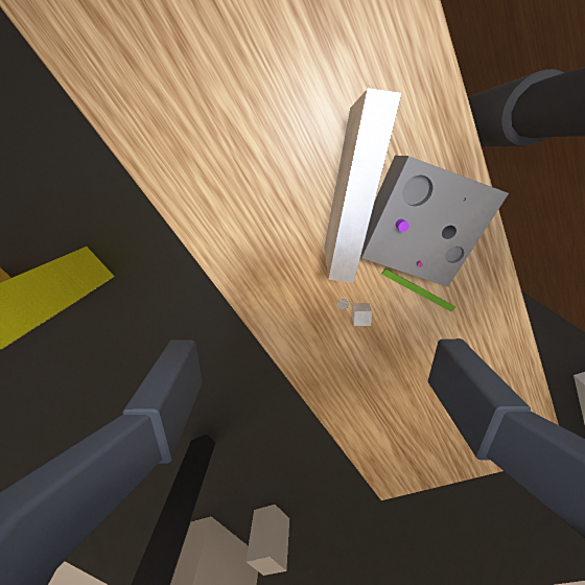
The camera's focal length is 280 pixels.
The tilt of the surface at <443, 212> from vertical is 90°.
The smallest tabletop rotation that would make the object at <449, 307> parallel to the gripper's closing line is 28°.
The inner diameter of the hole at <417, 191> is 4 centimetres.
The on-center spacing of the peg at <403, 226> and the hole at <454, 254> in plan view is 10 centimetres.
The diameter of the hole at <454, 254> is 3 centimetres.
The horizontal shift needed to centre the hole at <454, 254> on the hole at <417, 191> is 12 centimetres.
